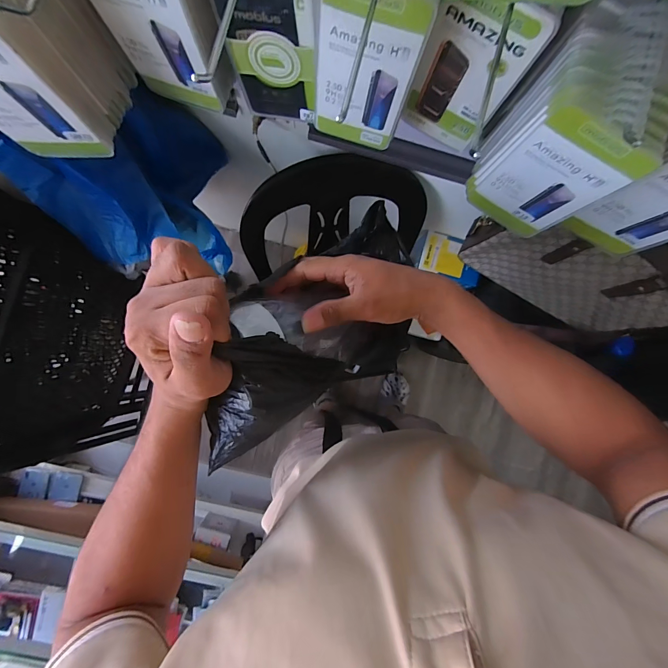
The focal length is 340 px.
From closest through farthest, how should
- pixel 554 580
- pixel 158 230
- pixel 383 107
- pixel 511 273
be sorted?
1. pixel 554 580
2. pixel 383 107
3. pixel 158 230
4. pixel 511 273

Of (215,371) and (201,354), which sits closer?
(201,354)

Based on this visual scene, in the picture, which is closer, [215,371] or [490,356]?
[215,371]

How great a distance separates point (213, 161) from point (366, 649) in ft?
2.514

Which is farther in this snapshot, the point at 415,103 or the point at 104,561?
the point at 415,103

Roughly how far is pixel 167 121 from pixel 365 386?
106.8 centimetres

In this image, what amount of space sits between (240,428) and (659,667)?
0.861 ft

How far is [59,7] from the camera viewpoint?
268mm

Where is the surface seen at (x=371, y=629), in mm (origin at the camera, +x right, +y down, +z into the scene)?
(19, 150, 174)

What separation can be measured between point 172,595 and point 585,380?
0.432 metres

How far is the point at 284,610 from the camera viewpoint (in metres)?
0.197

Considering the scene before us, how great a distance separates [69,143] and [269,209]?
0.350 m

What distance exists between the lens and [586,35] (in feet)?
0.806

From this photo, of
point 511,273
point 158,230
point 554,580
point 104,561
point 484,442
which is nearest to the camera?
point 554,580

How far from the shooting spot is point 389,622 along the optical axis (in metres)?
0.175

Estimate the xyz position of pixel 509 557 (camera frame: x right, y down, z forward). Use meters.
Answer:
(0.100, 0.128, 0.195)

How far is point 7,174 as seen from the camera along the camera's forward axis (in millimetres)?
472

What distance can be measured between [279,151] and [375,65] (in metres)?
0.322

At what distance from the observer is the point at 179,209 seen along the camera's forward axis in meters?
0.633

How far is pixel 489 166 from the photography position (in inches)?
13.67

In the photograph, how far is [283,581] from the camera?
21.8 cm

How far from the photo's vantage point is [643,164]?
0.823 feet

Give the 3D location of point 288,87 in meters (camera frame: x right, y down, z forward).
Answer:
(-0.048, -0.260, 0.349)
